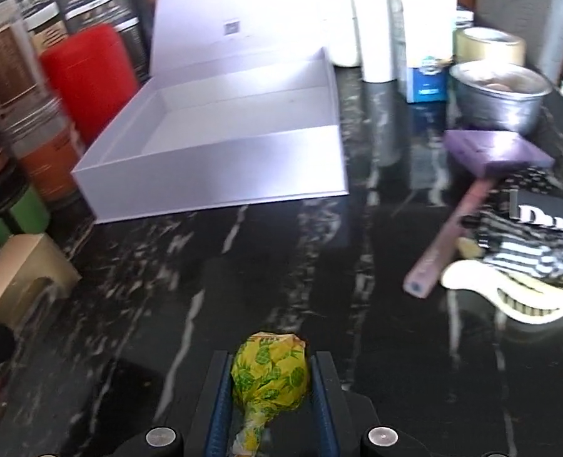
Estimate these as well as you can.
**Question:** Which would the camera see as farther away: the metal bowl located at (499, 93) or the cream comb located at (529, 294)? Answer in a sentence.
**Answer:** Looking at the metal bowl located at (499, 93) and the cream comb located at (529, 294), the one further back is the metal bowl.

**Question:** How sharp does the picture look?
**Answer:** Slightly soft and grainy

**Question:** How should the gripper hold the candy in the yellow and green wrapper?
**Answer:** Gently, without crushing it

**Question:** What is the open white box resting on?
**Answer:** The open white box is resting on a dark marbled countertop.

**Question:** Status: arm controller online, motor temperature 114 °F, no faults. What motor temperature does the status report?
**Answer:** 114 °F

